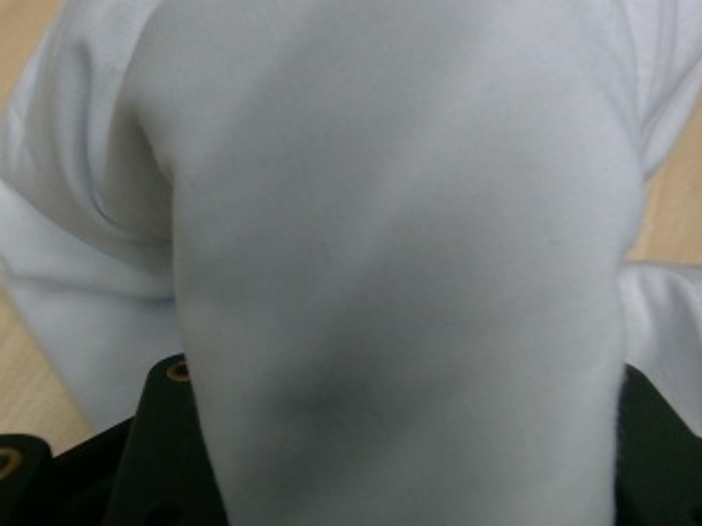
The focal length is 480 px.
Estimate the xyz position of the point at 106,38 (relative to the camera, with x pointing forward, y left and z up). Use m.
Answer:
(0.077, 0.041, 0.038)

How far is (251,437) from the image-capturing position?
6.0 centimetres

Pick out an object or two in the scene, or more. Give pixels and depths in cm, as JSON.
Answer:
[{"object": "white garment", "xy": [398, 253], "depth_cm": 5.3}]

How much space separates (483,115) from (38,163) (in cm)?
9.1

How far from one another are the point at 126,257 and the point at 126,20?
5.0 cm

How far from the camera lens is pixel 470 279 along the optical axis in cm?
5.2

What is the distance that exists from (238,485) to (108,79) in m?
0.068

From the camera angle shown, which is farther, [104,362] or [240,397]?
[104,362]

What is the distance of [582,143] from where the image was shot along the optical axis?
53 millimetres

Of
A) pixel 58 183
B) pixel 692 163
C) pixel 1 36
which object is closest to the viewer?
pixel 58 183

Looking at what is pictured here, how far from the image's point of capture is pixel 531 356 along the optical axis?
51 millimetres

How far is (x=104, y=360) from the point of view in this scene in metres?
0.109

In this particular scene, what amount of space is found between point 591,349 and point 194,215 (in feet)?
0.159

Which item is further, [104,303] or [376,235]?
[104,303]

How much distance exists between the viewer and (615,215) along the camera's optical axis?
5.4 cm

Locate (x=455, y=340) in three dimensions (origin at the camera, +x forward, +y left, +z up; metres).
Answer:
(0.052, -0.011, -0.008)

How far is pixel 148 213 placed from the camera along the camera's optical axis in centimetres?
9.1

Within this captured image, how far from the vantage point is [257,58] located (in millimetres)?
58
